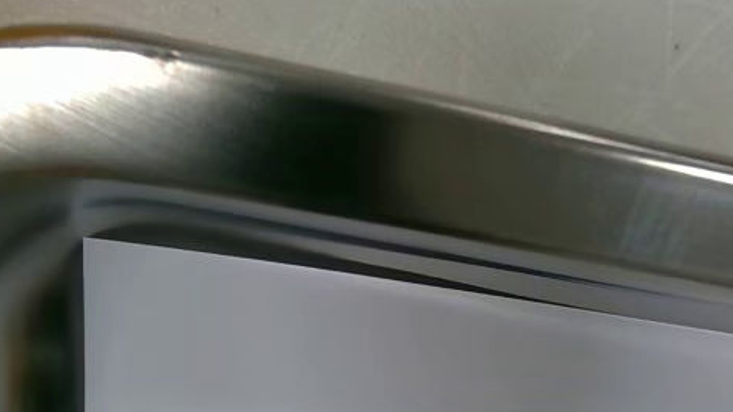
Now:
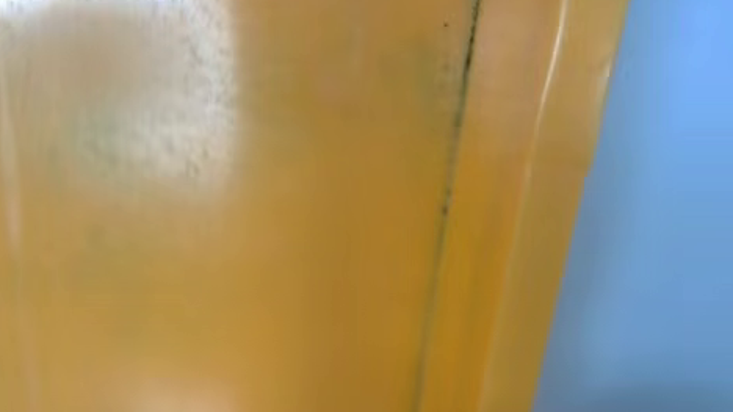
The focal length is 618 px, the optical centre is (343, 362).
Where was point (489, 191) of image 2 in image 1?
out of view
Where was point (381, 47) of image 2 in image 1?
out of view
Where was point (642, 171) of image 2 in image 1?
out of view
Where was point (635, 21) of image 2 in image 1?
out of view
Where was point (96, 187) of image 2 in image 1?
out of view
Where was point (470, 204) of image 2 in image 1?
out of view
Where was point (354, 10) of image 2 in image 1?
out of view
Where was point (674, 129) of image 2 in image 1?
out of view
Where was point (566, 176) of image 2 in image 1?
out of view
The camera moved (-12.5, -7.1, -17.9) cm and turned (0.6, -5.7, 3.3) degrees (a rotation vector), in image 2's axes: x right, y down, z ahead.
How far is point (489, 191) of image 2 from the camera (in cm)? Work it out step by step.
Same point in image 1: out of view, so can't triangulate
Depth by eye ≈ 17.9 cm
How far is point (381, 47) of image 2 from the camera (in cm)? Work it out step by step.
Same point in image 1: out of view, so can't triangulate
Depth by eye ≈ 20.1 cm
